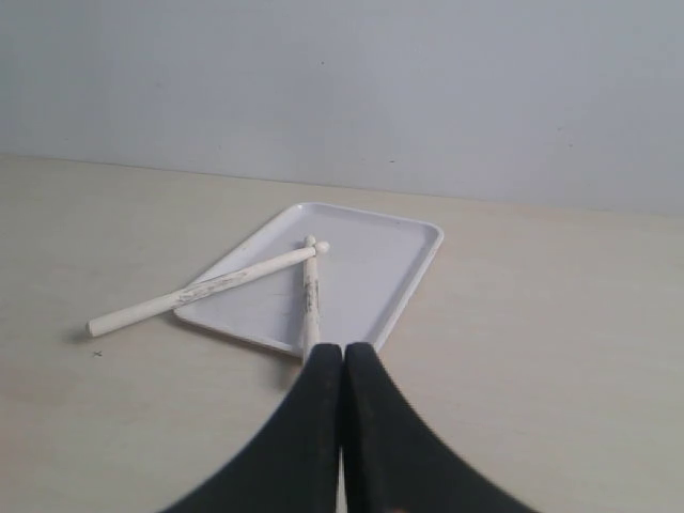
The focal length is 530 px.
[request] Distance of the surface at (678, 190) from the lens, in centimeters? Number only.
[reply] 60.4
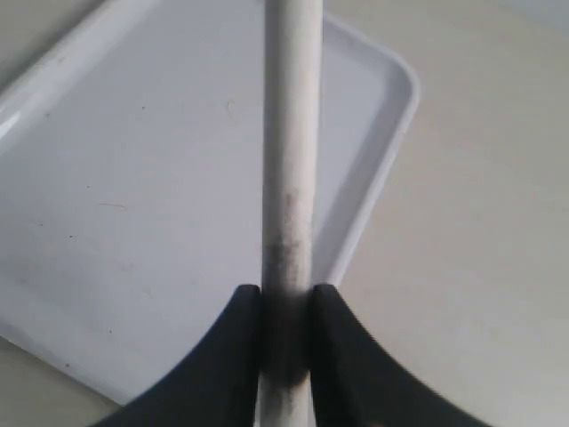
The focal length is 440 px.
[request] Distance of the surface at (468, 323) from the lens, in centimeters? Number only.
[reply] 24.7
